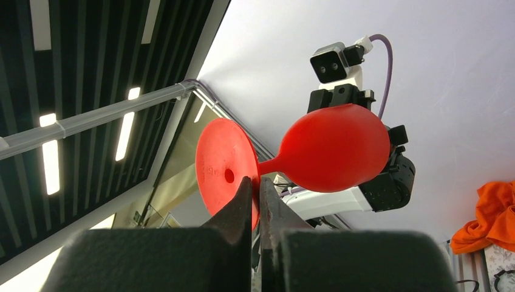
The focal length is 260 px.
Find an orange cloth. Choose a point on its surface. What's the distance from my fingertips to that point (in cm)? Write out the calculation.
Where the fingertips would meet: at (258, 181), depth: about 14.9 cm
Orange cloth: at (489, 230), depth: about 57.8 cm
Ahead = object depth - fingertip depth = 57.8 - 14.9 = 42.9 cm
Right of the fingertips: about 51.1 cm
Down from the fingertips: about 16.3 cm
Straight-line distance = sqrt(ahead^2 + right^2 + down^2) = sqrt(42.9^2 + 51.1^2 + 16.3^2) = 68.7 cm
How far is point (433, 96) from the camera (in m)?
0.60
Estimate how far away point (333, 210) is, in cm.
46.1
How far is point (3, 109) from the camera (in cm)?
168.6
